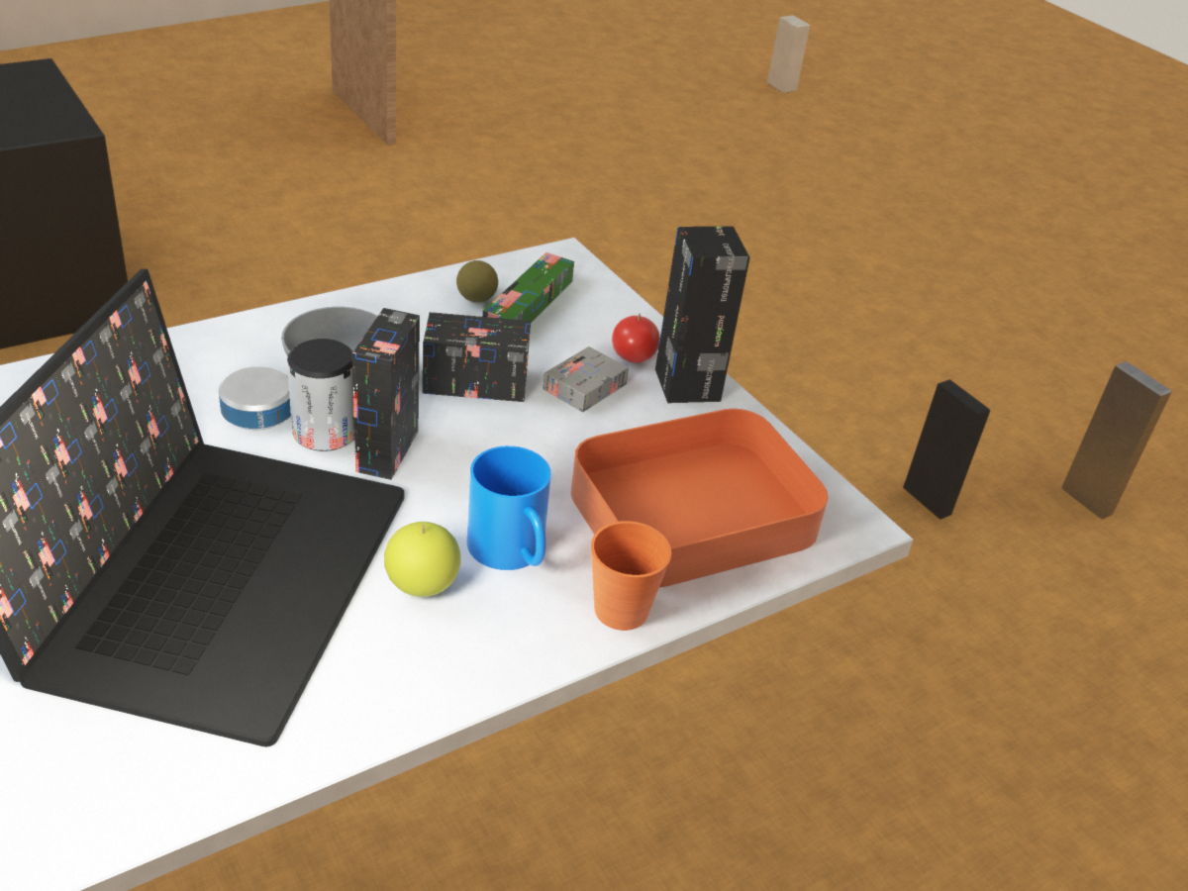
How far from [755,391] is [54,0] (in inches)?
115.70

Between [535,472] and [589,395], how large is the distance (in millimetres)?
235

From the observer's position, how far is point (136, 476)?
1257mm

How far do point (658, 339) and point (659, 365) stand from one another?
38 millimetres

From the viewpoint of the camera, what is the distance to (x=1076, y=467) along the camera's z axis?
113.96 inches

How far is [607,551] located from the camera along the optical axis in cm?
124.4

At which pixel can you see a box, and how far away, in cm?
[475, 356], 147.7 cm

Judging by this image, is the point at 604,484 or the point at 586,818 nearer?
the point at 604,484

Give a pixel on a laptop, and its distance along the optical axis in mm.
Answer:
[165, 542], 1255 mm

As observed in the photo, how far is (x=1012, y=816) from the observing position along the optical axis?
2.20 meters

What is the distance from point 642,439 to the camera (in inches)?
56.07

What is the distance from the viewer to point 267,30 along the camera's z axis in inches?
184.12

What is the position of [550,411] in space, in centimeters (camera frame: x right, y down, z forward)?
(-5.3, -4.2, 151.1)

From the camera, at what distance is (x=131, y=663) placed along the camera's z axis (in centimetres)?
113.1

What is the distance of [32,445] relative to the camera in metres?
1.10

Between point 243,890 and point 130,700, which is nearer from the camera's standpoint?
point 130,700

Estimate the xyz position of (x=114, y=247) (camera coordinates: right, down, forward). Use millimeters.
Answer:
(-1152, -474, 2973)

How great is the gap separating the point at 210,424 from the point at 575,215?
8.124ft

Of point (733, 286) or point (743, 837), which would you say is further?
point (743, 837)
